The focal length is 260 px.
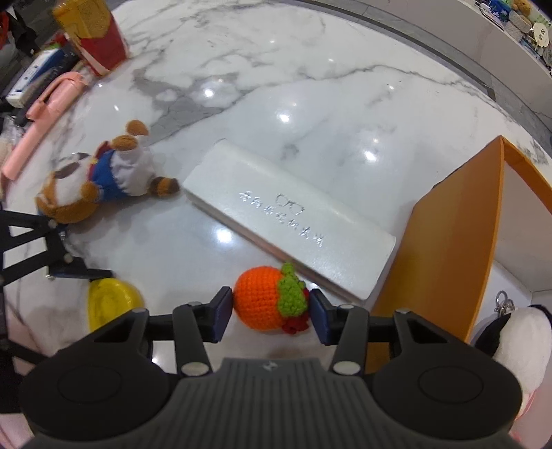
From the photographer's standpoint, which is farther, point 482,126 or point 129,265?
point 482,126

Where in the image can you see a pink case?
(45,117)

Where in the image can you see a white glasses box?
(293,217)

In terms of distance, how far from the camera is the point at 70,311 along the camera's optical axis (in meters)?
0.18

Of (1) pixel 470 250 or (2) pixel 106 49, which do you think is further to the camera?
(2) pixel 106 49

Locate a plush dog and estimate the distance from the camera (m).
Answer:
(100, 178), 0.162 m

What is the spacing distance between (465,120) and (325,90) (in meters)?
0.19

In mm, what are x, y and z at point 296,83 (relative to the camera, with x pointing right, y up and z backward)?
(25, 156, -236)

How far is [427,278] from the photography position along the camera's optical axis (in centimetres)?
12.3

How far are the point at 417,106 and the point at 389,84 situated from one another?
0.04 meters

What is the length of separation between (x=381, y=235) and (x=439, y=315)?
82mm

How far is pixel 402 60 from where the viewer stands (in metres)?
0.26

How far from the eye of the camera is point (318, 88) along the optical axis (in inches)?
9.25

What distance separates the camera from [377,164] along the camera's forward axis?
21.3 centimetres

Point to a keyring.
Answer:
(517, 342)

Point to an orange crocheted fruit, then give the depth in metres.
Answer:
[264,298], 0.134 metres

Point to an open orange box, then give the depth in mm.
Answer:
[458,235], 108 mm

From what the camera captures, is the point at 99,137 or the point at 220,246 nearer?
the point at 220,246

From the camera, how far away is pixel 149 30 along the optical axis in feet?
0.91

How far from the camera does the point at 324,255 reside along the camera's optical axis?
16.4cm

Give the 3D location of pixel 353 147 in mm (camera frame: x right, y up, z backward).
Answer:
(74, 77, -217)

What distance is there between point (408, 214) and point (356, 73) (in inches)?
6.82

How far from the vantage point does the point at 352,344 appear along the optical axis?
0.07 m
